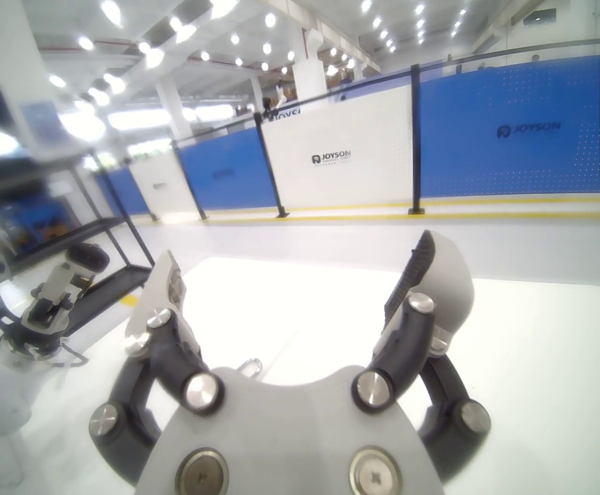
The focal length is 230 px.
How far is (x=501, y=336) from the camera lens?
32.0cm

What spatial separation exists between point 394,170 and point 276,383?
2083 mm

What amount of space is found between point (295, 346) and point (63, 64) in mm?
5717

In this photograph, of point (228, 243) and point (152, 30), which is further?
point (152, 30)

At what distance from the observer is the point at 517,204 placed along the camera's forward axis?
5.494ft

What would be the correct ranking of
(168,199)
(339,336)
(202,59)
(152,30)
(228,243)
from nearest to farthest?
(339,336) → (228,243) → (168,199) → (152,30) → (202,59)

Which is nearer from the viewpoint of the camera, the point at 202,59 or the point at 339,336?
the point at 339,336

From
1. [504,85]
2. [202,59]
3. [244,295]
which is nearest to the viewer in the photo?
[244,295]

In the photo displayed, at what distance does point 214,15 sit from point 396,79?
4.02 meters

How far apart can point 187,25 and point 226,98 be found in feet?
5.61

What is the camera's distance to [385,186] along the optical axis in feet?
6.94

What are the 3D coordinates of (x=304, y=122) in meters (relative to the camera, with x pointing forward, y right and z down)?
(2.155, 0.110, -1.120)

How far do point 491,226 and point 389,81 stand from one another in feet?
4.42

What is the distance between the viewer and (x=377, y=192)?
218.4cm

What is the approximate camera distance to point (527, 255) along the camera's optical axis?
4.057 feet

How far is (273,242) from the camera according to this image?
222.8 cm

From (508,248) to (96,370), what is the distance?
198.4cm

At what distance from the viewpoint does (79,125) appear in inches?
143.34

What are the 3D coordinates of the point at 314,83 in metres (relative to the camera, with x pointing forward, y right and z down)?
(4.809, 0.468, -3.366)

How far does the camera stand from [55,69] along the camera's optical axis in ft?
10.76

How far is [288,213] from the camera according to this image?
276.9 cm

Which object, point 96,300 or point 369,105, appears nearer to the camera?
point 96,300

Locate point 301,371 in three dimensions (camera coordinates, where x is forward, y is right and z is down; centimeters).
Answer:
(35.3, 1.3, 21.3)
